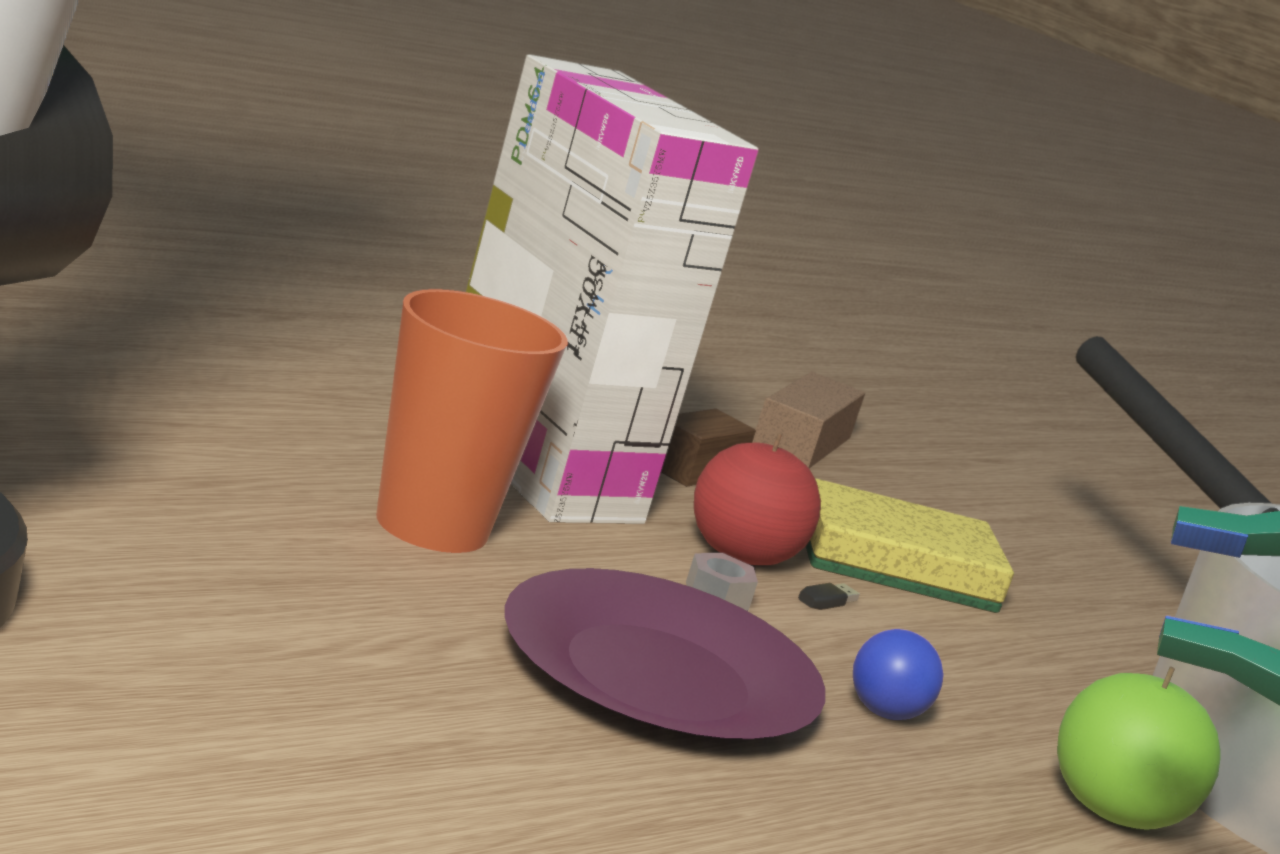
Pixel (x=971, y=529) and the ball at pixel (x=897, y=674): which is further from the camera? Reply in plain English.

Pixel (x=971, y=529).

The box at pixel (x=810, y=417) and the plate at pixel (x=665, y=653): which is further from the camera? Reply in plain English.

The box.

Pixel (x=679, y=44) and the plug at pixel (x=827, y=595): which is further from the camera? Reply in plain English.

Pixel (x=679, y=44).

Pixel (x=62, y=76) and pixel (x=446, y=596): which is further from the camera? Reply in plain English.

Pixel (x=446, y=596).

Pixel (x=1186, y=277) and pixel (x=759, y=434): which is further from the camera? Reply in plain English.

Pixel (x=1186, y=277).

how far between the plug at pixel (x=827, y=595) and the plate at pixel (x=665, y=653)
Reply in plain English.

Close to 14.1 centimeters.

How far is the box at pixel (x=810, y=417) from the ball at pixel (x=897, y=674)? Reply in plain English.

My estimate is 34.2 centimeters.

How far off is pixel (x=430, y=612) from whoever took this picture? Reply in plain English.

Its depth is about 85.7 centimeters.

